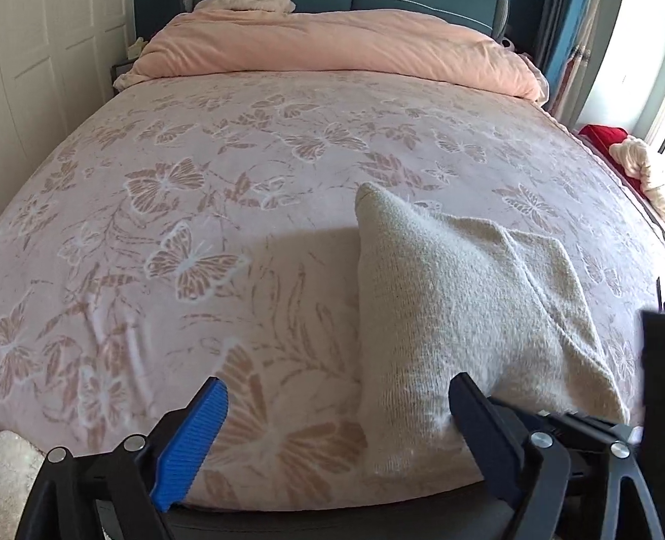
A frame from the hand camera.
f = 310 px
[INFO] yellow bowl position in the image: yellow bowl not found
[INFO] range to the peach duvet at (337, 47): 82.8cm
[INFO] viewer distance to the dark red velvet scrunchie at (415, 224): dark red velvet scrunchie not visible
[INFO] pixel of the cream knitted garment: (453, 316)
